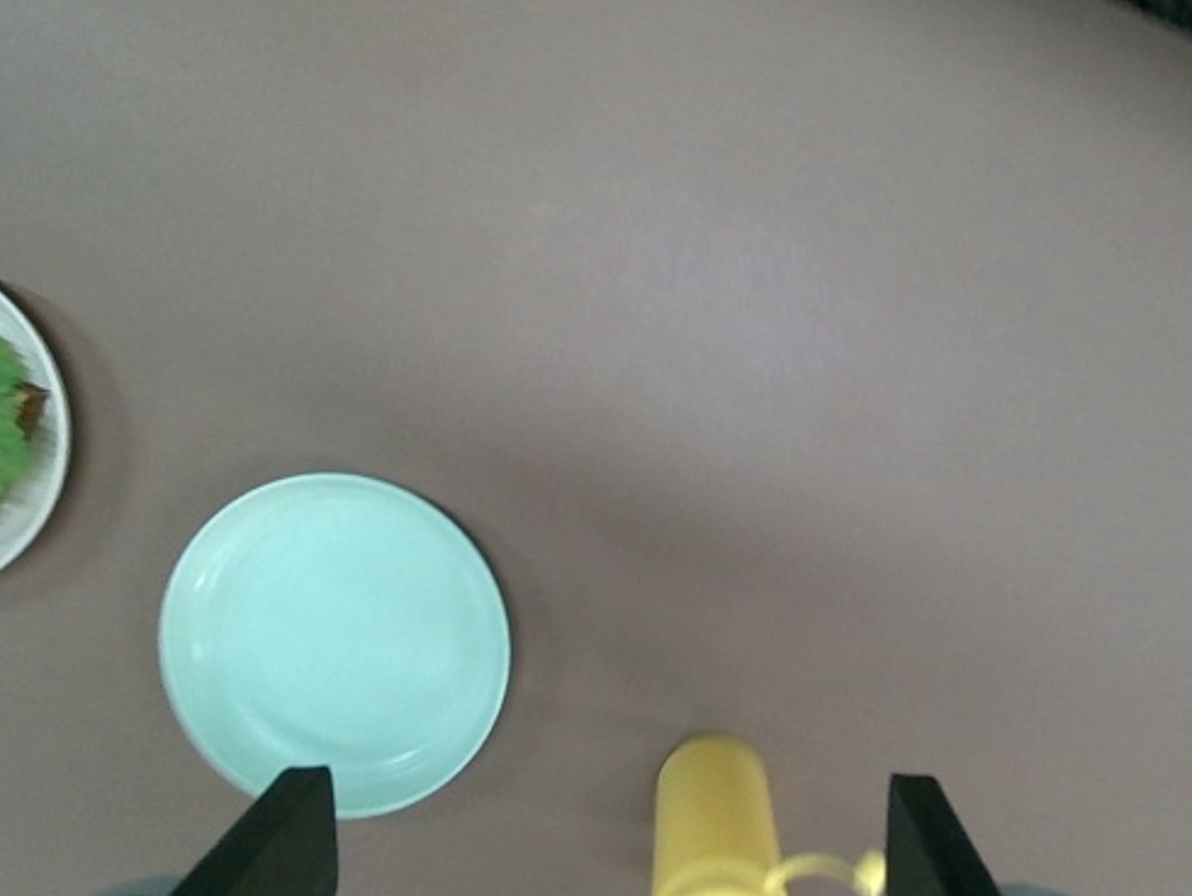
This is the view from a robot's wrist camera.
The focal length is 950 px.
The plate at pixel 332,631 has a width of 0.20 m.
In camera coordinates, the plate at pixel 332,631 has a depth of 0.55 m.
